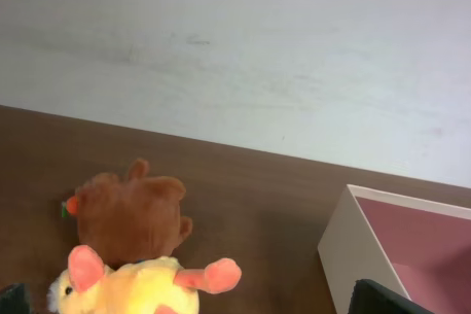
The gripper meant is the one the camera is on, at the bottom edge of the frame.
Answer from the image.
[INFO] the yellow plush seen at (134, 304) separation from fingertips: 13.8cm.
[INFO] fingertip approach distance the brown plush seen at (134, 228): 17.0cm.
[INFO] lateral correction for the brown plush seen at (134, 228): Left.
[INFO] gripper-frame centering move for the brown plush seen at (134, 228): Left 5.2cm and down 9.1cm.
